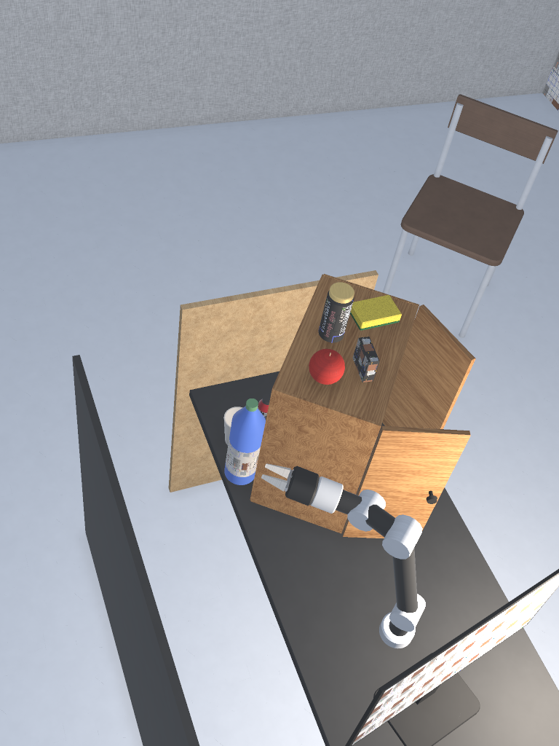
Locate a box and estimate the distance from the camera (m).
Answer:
[365,359], 2.011 m

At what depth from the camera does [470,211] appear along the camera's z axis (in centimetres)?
369.1

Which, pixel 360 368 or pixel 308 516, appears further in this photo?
pixel 308 516

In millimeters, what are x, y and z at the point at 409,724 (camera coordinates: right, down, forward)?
(301, 815, 2031)

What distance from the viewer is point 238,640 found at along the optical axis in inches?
111.82

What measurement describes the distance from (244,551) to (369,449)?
3.750 ft

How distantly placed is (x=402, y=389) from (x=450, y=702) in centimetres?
82.5

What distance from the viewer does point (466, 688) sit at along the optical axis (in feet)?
6.908

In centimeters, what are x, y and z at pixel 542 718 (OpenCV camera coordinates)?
(62.9, 82.5, 209.2)

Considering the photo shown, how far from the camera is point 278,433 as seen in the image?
2.115m

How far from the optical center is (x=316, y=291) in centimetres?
222.7

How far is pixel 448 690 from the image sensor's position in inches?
82.51

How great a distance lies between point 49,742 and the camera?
2565 millimetres

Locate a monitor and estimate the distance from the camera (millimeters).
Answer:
[439, 667], 1788 millimeters

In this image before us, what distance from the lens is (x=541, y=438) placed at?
3.549 meters

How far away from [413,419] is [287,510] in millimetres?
440

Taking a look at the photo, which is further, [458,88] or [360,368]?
[458,88]

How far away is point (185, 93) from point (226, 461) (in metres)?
2.666
